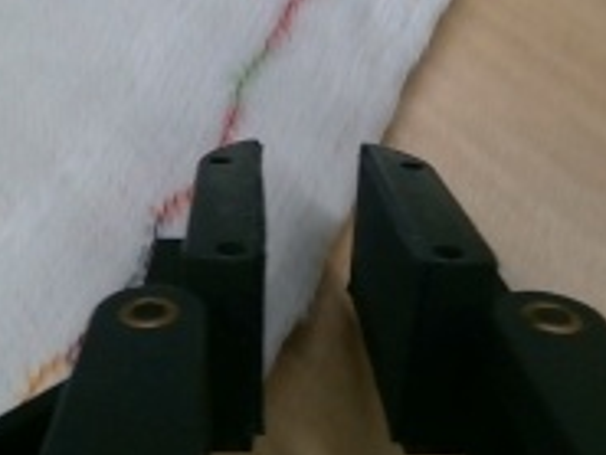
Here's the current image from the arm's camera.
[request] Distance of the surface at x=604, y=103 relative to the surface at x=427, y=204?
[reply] 2.6 inches
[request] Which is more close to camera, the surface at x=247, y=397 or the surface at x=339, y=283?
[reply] The surface at x=247, y=397
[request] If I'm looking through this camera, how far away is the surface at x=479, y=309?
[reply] 2.9 inches
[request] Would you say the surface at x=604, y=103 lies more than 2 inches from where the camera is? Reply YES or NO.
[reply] YES
